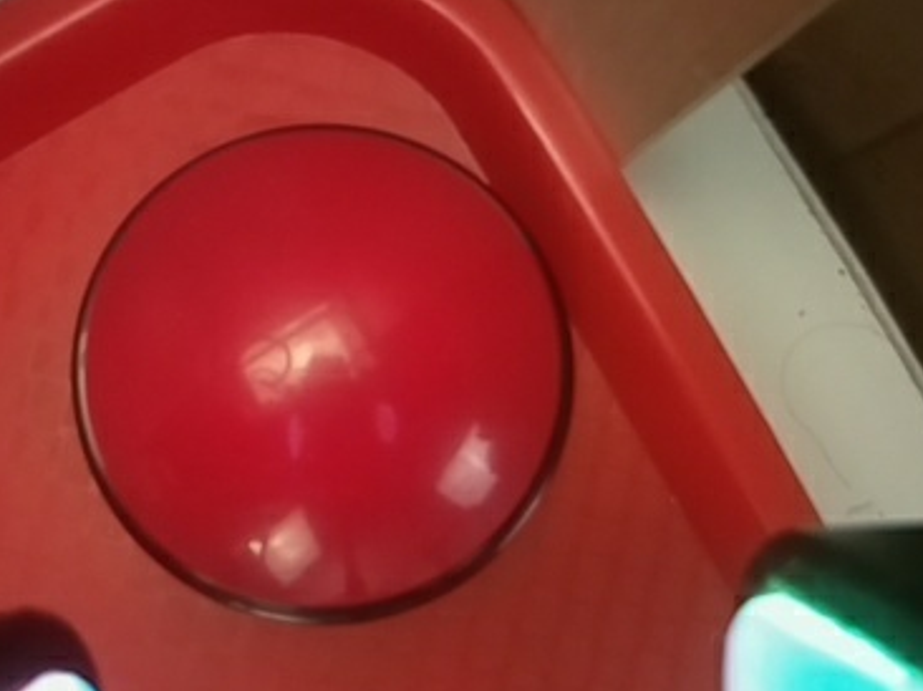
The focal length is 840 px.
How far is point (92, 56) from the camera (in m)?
0.142
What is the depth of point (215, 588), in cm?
12.0
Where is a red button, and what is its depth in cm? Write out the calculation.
Location: (324, 371)
Edges: (76, 373), (568, 373)
Apparent size = 568 - 76 = 492 px
Real size ≈ 7.3 cm
Distance = focal length × real size / apparent size = 840 × 7.3 / 492 = 12.5 cm
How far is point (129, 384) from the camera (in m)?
0.117
